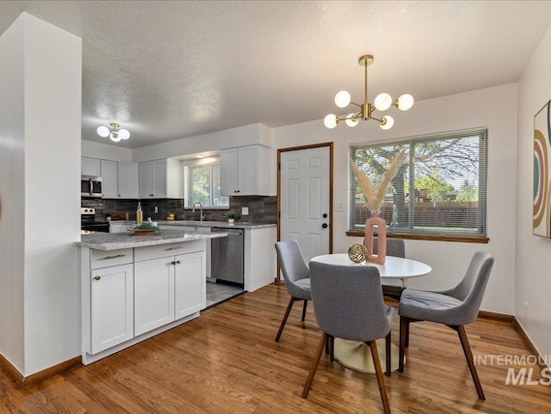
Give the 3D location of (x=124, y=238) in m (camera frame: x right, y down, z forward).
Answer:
(-1.28, 0.26, 2.36)

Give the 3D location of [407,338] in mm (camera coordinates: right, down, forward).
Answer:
(1114, 1110, 2285)

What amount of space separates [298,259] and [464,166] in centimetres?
213

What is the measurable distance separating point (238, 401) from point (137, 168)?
5.25 meters

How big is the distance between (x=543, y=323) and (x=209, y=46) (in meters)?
3.24

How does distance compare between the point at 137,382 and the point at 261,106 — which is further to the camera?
the point at 261,106

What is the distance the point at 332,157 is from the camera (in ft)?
12.5

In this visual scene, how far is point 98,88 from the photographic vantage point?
9.50ft

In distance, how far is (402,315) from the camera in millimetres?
1887

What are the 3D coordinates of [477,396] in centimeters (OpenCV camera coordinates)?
(125, 116, 165)

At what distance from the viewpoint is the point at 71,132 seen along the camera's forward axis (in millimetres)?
2010

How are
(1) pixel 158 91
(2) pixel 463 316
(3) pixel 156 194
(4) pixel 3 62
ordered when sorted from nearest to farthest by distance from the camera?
(2) pixel 463 316 < (4) pixel 3 62 < (1) pixel 158 91 < (3) pixel 156 194

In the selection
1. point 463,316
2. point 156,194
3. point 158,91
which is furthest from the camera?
point 156,194

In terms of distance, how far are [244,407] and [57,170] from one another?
6.49 feet

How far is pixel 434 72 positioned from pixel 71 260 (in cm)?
340

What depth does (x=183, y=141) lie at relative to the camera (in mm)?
5028

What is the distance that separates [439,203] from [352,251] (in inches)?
64.6

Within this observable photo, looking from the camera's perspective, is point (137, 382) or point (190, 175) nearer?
point (137, 382)

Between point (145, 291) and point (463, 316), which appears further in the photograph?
point (145, 291)

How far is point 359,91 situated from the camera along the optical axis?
2973 mm

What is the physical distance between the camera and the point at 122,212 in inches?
233

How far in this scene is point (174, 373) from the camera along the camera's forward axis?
195 centimetres

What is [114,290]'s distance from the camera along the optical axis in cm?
216
